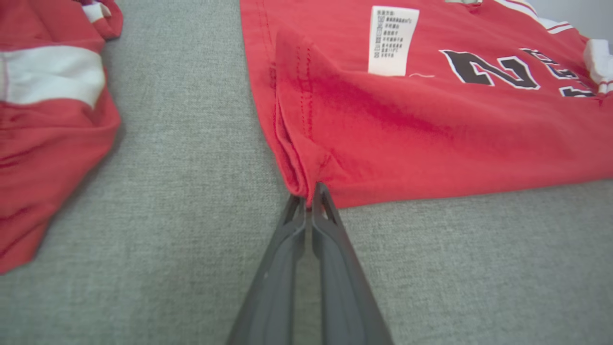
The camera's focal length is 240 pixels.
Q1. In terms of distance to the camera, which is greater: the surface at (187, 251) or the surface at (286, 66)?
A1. the surface at (286, 66)

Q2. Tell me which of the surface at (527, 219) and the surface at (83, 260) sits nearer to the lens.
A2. the surface at (83, 260)

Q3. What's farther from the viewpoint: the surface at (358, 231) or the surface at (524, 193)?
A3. the surface at (524, 193)

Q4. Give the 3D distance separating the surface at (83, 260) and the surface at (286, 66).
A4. about 11.6 cm

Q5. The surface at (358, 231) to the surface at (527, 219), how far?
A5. about 9.1 cm

